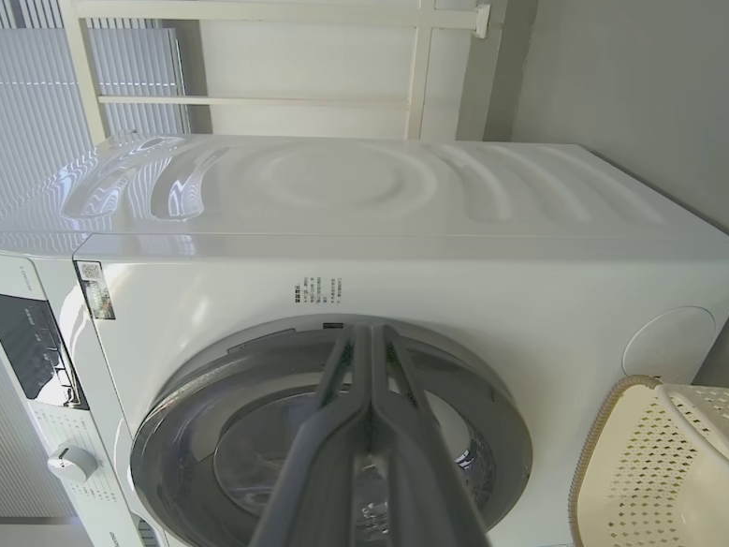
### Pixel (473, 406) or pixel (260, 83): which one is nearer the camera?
pixel (473, 406)

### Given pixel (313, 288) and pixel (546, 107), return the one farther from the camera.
pixel (546, 107)

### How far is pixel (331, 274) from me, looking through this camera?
42.7 cm

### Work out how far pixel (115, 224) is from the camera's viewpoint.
46.1 cm

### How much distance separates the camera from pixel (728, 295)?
46.6 cm

